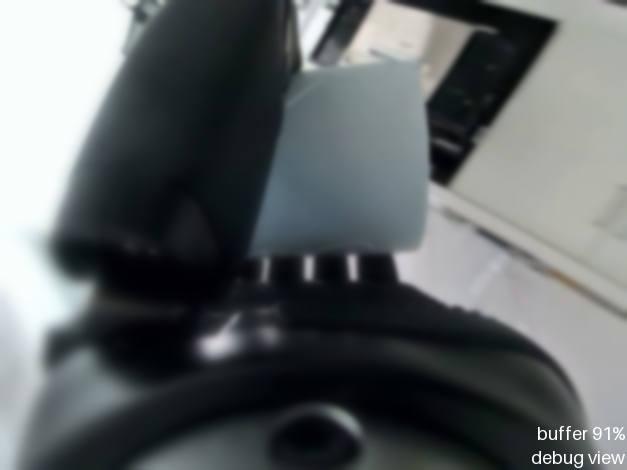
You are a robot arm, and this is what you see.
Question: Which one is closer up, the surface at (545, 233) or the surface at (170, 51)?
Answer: the surface at (170, 51)

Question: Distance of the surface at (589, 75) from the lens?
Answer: around 85.3 cm

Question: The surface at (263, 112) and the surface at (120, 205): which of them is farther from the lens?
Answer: the surface at (263, 112)

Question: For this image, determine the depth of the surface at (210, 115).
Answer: around 6.3 cm

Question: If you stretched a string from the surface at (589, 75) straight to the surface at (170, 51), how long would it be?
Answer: around 124.2 cm

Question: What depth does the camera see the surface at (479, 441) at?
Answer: around 4.3 cm

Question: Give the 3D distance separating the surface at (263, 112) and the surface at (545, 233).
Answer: around 111.1 cm

